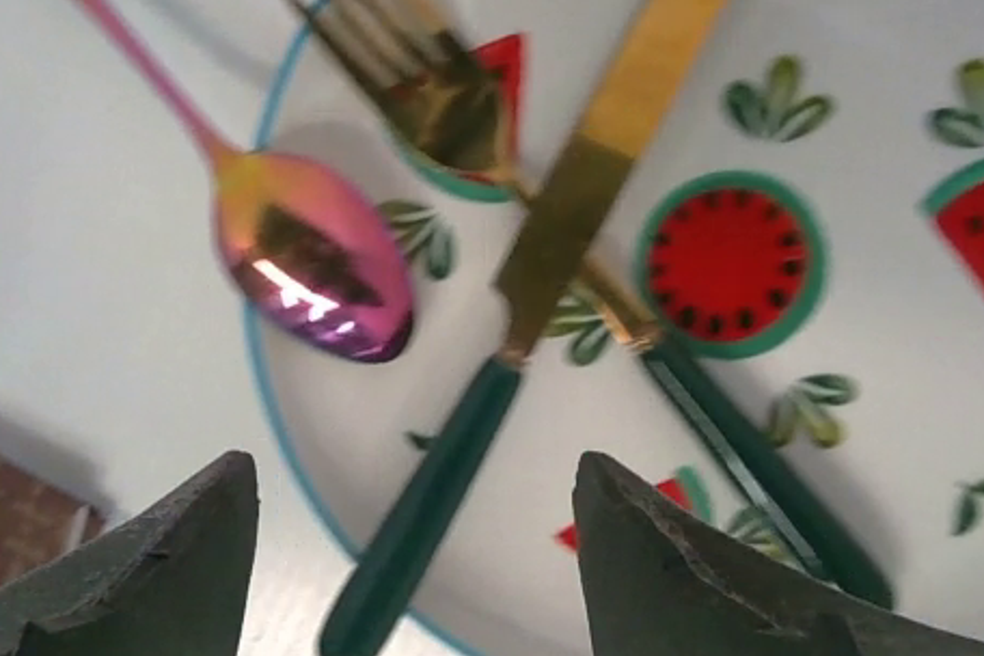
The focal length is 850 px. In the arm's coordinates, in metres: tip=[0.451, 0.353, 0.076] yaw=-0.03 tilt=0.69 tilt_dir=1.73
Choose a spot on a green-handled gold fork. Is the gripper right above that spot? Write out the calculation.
Green-handled gold fork: at (380, 26)
Where the gripper would land: (449, 386)
Offset right in the image ≈ -0.015 m
Offset up in the image ≈ 0.083 m
Image right, in the arm's axes = (cos(yaw), sin(yaw)) = (cos(-0.03), sin(-0.03)) = (1.000, -0.030)
Image up, in the arm's axes = (-sin(yaw), cos(yaw)) = (0.030, 1.000)
Move = offset right · image right + offset up · image up = -0.015 · (1.000, -0.030) + 0.083 · (0.030, 1.000) = (-0.013, 0.083) m
New position = tip + move = (0.451, 0.353) + (-0.013, 0.083) = (0.438, 0.436) m
Distance to move = √((-0.013)² + 0.083²) = 0.084 m
Lined up (within 0.02 m)? 0.084 ≥ 0.02, so no
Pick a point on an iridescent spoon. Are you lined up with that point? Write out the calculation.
Iridescent spoon: at (303, 242)
Where the gripper would land: (449, 386)
Offset right in the image ≈ -0.030 m
Offset up in the image ≈ 0.036 m
Image right, in the arm's axes = (cos(yaw), sin(yaw)) = (cos(-0.03), sin(-0.03)) = (1.000, -0.030)
Image up, in the arm's axes = (-sin(yaw), cos(yaw)) = (0.030, 1.000)
Move = offset right · image right + offset up · image up = -0.030 · (1.000, -0.030) + 0.036 · (0.030, 1.000) = (-0.029, 0.037) m
New position = tip + move = (0.451, 0.353) + (-0.029, 0.037) = (0.422, 0.390) m
Distance to move = √((-0.029)² + 0.037²) = 0.047 m
Lined up (within 0.02 m)? 0.047 ≥ 0.02, so no
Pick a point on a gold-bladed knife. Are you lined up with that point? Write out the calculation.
Gold-bladed knife: at (635, 96)
Where the gripper would land: (449, 386)
Offset right in the image ≈ 0.040 m
Offset up in the image ≈ 0.067 m
Image right, in the arm's axes = (cos(yaw), sin(yaw)) = (cos(-0.03), sin(-0.03)) = (1.000, -0.030)
Image up, in the arm's axes = (-sin(yaw), cos(yaw)) = (0.030, 1.000)
Move = offset right · image right + offset up · image up = 0.040 · (1.000, -0.030) + 0.067 · (0.030, 1.000) = (0.042, 0.066) m
New position = tip + move = (0.451, 0.353) + (0.042, 0.066) = (0.493, 0.419) m
Distance to move = √(0.042² + 0.066²) = 0.078 m
Lined up (within 0.02 m)? 0.078 ≥ 0.02, so no
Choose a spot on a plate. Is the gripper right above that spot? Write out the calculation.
Plate: at (859, 210)
Where the gripper would land: (449, 386)
Offset right in the image ≈ 0.090 m
Offset up in the image ≈ 0.045 m
Image right, in the arm's axes = (cos(yaw), sin(yaw)) = (cos(-0.03), sin(-0.03)) = (1.000, -0.030)
Image up, in the arm's axes = (-sin(yaw), cos(yaw)) = (0.030, 1.000)
Move = offset right · image right + offset up · image up = 0.090 · (1.000, -0.030) + 0.045 · (0.030, 1.000) = (0.091, 0.042) m
New position = tip + move = (0.451, 0.353) + (0.091, 0.042) = (0.542, 0.395) m
Distance to move = √(0.091² + 0.042²) = 0.100 m
Lined up (within 0.02 m)? 0.100 ≥ 0.02, so no
